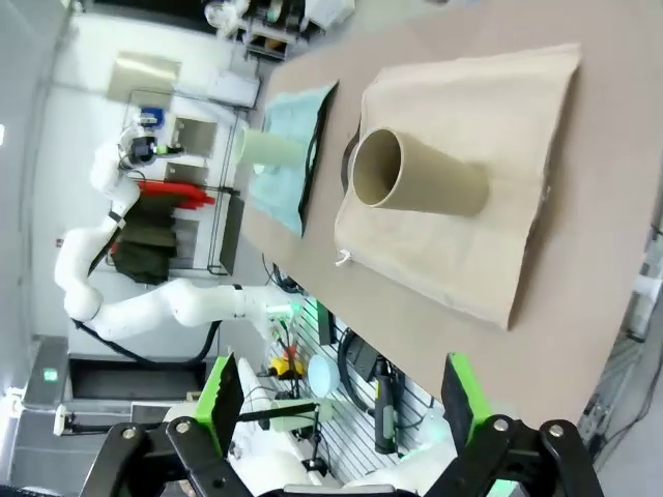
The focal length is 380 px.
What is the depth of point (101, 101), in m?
3.356
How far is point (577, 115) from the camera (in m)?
0.337
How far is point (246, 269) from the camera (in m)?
3.924
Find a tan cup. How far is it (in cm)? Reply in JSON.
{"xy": [414, 184], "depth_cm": 36.8}
